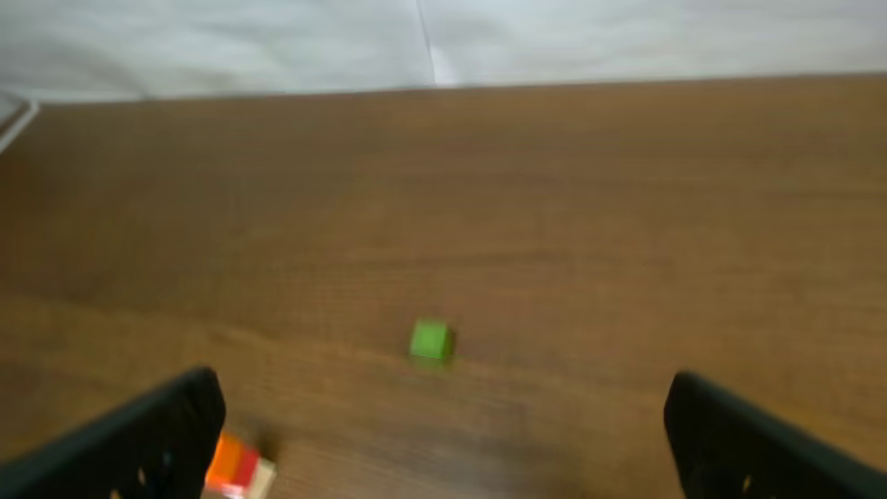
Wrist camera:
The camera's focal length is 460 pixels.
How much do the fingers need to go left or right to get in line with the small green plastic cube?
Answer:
left: 11 millimeters
